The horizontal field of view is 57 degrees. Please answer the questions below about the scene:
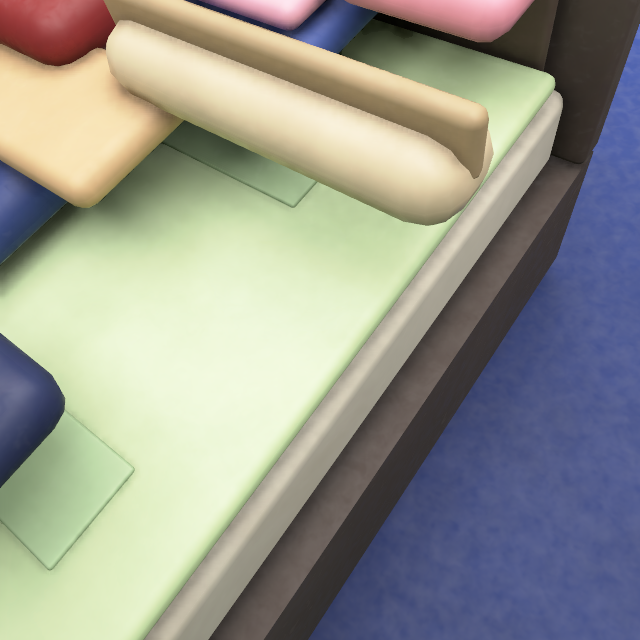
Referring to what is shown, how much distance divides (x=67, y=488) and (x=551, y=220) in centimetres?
118.5

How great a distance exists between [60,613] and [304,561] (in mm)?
423

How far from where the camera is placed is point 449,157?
2.405 ft

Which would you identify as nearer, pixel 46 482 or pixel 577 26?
pixel 46 482

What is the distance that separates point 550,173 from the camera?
1419 mm

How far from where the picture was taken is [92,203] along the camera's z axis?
978 millimetres

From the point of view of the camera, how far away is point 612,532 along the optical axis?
146.9 centimetres

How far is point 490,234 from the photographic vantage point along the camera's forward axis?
1271mm

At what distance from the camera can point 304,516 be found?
1.11m

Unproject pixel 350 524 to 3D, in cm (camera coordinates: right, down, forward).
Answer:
(6.1, 40.8, 116.3)

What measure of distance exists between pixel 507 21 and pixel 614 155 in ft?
4.40

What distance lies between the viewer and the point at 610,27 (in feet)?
3.63

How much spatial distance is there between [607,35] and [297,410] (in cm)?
92.9

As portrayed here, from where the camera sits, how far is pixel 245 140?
0.89 meters

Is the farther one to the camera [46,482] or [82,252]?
[82,252]

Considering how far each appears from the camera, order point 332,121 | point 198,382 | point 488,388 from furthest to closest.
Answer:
point 488,388, point 198,382, point 332,121

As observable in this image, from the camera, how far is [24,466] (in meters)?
0.92

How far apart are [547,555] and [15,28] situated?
1.64 m

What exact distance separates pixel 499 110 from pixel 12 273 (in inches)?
39.49

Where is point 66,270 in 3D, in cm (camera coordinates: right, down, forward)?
(-48.4, -9.5, 111.4)

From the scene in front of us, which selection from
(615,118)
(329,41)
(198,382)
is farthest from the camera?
(615,118)

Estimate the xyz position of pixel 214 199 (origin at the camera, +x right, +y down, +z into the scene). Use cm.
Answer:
(-20.7, -23.7, 114.7)

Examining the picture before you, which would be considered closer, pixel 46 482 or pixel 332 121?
pixel 332 121
